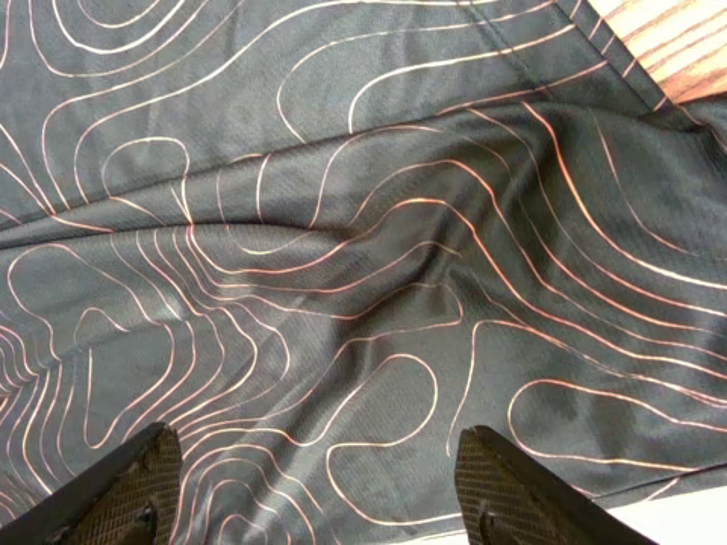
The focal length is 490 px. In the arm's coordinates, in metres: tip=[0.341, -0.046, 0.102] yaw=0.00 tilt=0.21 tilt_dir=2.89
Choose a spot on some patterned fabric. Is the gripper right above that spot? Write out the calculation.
Patterned fabric: pixel (329, 229)
Spot straight below the gripper: (374, 258)
Error right in the picture: about -0.018 m
Error up in the picture: about 0.011 m
Picture right, in the arm's axes = (cos(yaw), sin(yaw)) = (cos(0.00), sin(0.00)) = (1.000, 0.000)
Picture up, in the arm's axes = (-sin(yaw), cos(yaw)) = (0.000, 1.000)
Move = error right * picture right + error up * picture up = -0.018 * (1.000, 0.000) + 0.011 * (0.000, 1.000) = (-0.018, 0.011) m
Goal = tip + move = (0.341, -0.046) + (-0.018, 0.011) = (0.323, -0.035) m
Length of the move = sqrt((-0.018)^2 + 0.011^2) = 0.021 m
Lined up (within 0.02 m)? 0.021 >= 0.02, so no
